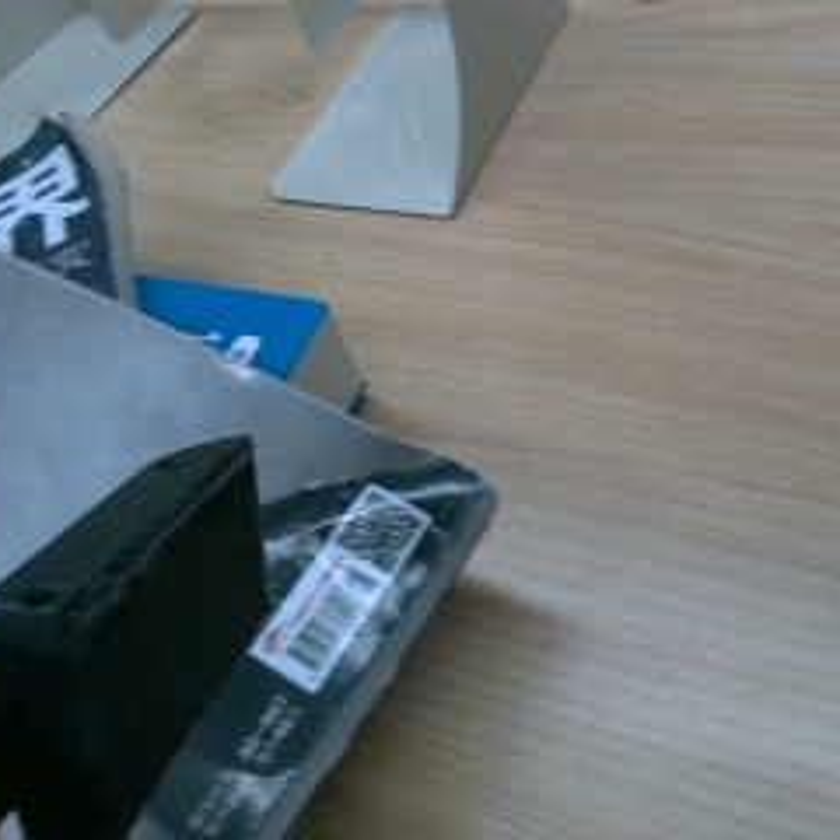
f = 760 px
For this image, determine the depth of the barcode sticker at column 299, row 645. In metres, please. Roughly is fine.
Around 0.14 metres.
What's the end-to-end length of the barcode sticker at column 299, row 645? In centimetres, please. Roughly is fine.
Estimated 4 centimetres.
